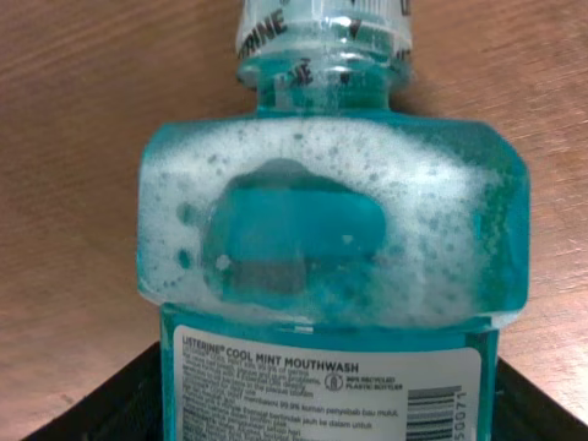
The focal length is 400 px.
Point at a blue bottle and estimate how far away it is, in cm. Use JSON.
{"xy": [333, 208], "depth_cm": 5.5}
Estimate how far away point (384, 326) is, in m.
0.055
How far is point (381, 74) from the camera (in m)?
0.067
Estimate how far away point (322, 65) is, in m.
0.064
